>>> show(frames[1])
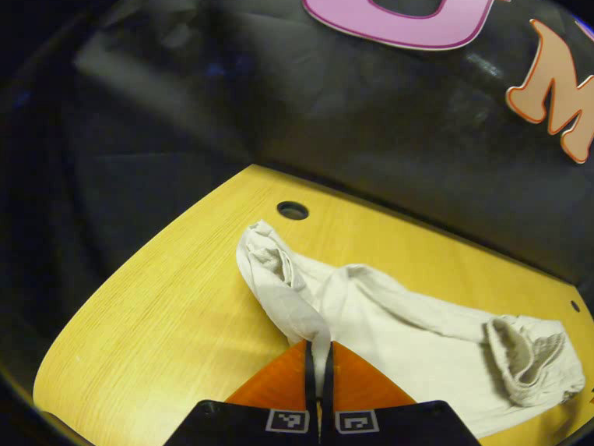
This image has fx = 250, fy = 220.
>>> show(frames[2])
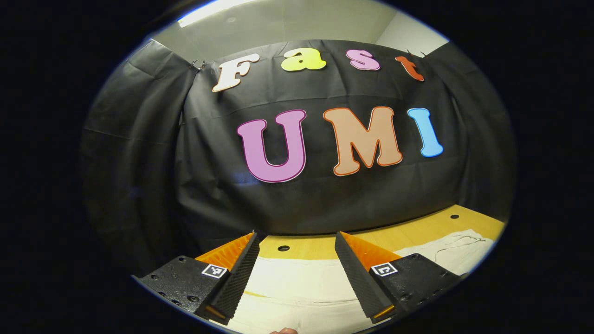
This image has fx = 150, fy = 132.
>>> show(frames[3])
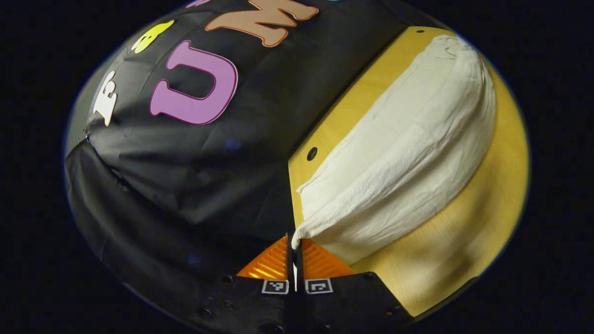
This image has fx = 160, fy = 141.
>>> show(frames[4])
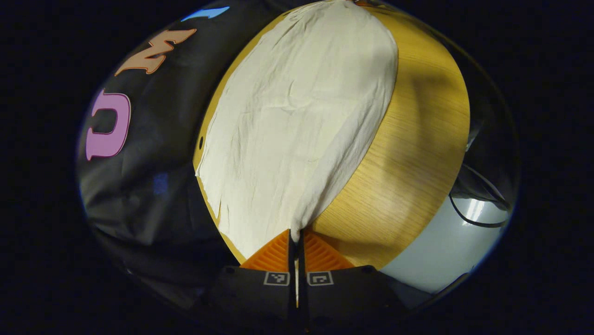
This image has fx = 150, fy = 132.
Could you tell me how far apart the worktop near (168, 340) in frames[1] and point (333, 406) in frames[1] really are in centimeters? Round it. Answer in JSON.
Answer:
{"estimate_cm": 17}
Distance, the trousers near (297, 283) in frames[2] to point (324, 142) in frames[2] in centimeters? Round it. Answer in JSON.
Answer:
{"estimate_cm": 55}
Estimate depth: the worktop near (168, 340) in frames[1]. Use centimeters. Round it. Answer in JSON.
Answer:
{"estimate_cm": 18}
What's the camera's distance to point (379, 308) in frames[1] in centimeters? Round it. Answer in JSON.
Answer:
{"estimate_cm": 24}
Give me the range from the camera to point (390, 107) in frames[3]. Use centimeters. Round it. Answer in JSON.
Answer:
{"estimate_cm": 29}
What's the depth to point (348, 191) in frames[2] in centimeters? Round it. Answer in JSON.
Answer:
{"estimate_cm": 56}
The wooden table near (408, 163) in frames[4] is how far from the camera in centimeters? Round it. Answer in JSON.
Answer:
{"estimate_cm": 8}
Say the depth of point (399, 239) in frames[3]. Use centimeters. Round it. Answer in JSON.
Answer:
{"estimate_cm": 16}
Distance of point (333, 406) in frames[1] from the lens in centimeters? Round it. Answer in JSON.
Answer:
{"estimate_cm": 7}
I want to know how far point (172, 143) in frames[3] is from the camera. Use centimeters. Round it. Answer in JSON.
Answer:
{"estimate_cm": 42}
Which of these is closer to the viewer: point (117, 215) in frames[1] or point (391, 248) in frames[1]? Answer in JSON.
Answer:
{"estimate": "point (391, 248) in frames[1]"}
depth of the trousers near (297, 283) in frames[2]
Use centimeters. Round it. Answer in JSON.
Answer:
{"estimate_cm": 30}
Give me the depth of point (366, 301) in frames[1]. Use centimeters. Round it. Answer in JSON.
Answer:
{"estimate_cm": 24}
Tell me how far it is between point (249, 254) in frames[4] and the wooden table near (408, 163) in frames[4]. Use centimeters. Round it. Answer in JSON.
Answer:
{"estimate_cm": 25}
